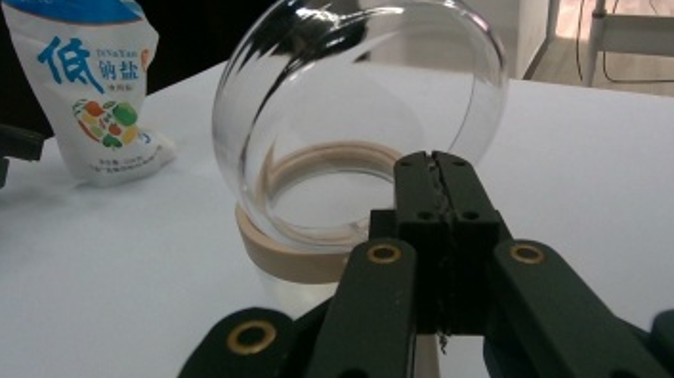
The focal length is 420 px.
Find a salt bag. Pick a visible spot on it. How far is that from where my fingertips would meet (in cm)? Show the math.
Where the fingertips would meet: pixel (427, 186), depth ~ 11.2 cm
Salt bag: pixel (88, 67), depth ~ 31.7 cm
Forward = object depth - fingertip depth = 31.7 - 11.2 = 20.5 cm
Right of the fingertips ~ -24.4 cm
Down from the fingertips ~ -7.9 cm
Distance = sqrt(forward**2 + right**2 + down**2) = sqrt(20.5**2 + (-24.4)**2 + (-7.9)**2) = 32.8 cm
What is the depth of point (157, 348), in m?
0.226
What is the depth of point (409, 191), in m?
0.092
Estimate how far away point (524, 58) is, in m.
1.882
